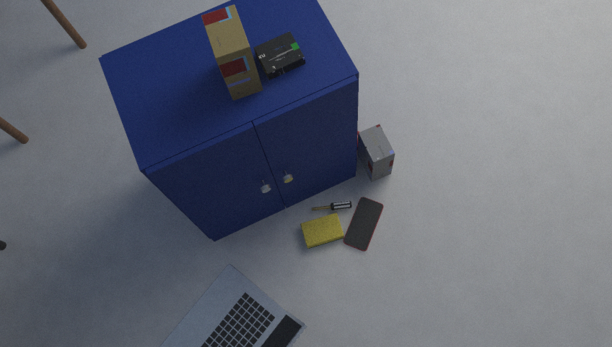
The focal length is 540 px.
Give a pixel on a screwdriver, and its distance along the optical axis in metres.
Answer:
(335, 206), 1.584 metres

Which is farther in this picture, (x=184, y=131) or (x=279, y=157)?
(x=279, y=157)

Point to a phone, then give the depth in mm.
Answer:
(363, 223), 1574 mm

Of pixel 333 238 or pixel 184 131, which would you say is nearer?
pixel 184 131

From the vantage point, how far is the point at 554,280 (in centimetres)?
148.6

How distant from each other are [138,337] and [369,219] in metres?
0.732

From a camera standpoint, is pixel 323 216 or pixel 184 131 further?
pixel 323 216

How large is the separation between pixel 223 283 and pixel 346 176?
0.467 meters

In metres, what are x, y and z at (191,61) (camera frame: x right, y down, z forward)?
(-0.242, -0.236, 1.151)

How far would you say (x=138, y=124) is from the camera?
3.636 ft

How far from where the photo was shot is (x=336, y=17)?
6.035 ft

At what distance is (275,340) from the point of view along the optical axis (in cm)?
139.8

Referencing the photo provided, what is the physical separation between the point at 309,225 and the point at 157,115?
0.611 meters

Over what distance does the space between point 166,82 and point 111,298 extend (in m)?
0.745

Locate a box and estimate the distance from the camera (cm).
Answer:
[279,56], 110.9 cm

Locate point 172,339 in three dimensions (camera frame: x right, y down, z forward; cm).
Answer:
(-36.7, 45.7, 149.8)

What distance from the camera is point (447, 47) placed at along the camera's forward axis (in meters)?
1.766

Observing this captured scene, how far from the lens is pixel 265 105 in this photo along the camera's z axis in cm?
110.1

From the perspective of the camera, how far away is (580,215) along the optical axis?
1542mm

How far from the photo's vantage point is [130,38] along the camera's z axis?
1.876 metres
